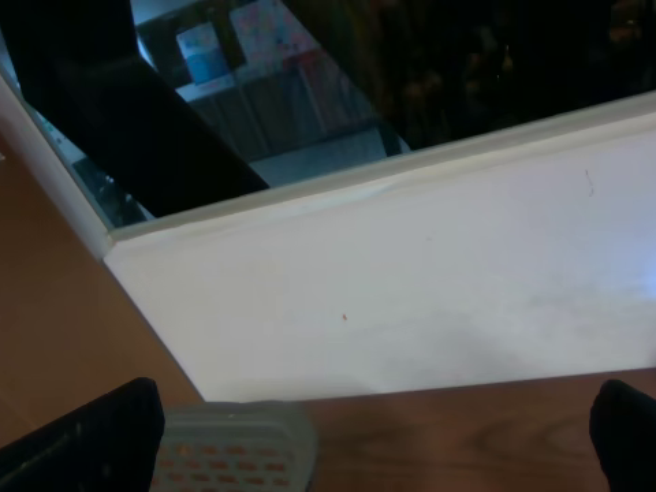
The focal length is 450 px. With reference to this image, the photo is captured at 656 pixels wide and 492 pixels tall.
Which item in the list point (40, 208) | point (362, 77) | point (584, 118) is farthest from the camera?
point (40, 208)

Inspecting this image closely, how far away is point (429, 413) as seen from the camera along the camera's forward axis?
66.7cm

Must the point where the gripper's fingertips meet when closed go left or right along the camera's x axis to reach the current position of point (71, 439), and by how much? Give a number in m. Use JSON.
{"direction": "left", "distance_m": 0.049}

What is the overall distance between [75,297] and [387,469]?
20.15 inches

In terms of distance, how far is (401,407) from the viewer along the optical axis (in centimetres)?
69.8

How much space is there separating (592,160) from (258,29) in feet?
1.37

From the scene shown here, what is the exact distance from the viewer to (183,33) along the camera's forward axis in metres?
0.56

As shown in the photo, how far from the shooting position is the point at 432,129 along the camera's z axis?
0.55 m

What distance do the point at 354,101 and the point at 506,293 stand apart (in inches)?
12.73

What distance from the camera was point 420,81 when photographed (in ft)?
1.72

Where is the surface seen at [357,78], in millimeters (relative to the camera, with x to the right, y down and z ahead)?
(37, -204, 539)

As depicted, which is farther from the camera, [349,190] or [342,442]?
[342,442]

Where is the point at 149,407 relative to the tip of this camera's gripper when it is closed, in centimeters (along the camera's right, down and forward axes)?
(-4.5, 0.0, 0.1)

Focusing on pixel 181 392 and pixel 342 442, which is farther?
pixel 181 392

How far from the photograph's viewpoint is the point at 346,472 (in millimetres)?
640

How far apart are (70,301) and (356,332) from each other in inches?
16.34

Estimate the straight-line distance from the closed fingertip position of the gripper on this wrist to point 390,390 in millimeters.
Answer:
676

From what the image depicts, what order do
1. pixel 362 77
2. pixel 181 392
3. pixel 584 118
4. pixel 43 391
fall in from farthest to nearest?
pixel 181 392, pixel 43 391, pixel 362 77, pixel 584 118

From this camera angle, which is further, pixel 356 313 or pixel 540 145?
pixel 356 313

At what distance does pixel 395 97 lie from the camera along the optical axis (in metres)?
0.54

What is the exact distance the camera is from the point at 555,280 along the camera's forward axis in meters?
0.56

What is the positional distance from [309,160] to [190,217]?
0.670 feet

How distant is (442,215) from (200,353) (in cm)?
49.2

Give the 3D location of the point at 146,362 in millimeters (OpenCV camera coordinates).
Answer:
(-297, 193, 763)

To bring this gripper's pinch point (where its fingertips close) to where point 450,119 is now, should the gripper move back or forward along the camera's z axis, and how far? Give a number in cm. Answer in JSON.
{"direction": "forward", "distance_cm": 44.1}

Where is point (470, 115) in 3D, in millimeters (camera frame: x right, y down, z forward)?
(175, -159, 527)

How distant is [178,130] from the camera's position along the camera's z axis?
25.04 inches
